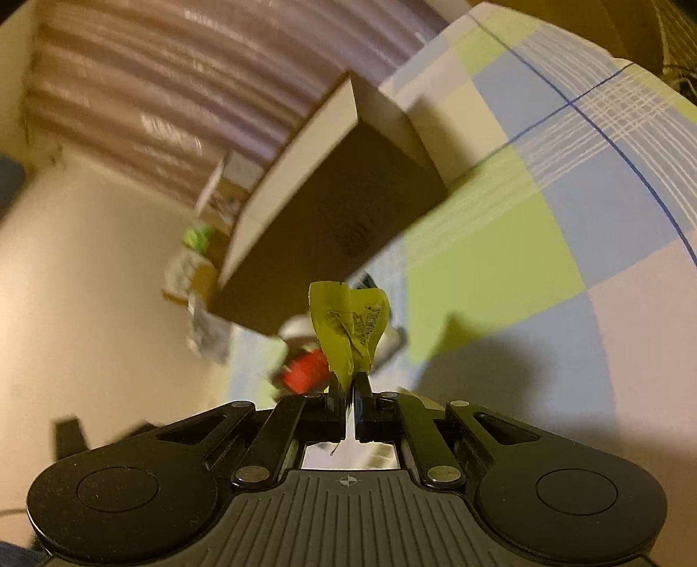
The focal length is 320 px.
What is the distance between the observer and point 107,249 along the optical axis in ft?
5.13

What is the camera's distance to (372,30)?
3.526ft

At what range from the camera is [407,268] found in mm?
311

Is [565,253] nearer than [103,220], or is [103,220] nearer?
[565,253]

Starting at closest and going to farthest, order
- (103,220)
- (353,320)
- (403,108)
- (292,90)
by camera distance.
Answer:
(353,320), (403,108), (292,90), (103,220)

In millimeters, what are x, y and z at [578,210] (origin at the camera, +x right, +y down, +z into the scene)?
(159, -63, 177)

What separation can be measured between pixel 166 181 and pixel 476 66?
2083mm

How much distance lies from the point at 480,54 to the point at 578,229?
35.4cm

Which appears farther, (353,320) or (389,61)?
(389,61)

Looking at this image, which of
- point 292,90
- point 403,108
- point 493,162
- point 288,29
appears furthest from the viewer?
point 292,90

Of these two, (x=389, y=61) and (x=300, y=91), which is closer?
(x=389, y=61)

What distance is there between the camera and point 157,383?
1556 mm

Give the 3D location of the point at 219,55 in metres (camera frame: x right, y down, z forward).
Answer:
(-0.611, -1.177, 1.134)

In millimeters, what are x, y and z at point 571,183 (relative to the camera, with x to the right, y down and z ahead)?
(165, -87, 187)

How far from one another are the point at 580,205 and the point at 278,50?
1.55m

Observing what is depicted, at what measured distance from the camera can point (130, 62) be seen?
3.481 ft

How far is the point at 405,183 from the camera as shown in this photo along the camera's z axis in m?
0.29

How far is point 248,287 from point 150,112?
1.72 m

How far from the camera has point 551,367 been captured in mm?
160

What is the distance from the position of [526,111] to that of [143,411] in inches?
75.60

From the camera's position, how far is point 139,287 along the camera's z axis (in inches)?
65.21

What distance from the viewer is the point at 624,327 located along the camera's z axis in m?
0.13

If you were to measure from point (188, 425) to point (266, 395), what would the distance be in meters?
0.40
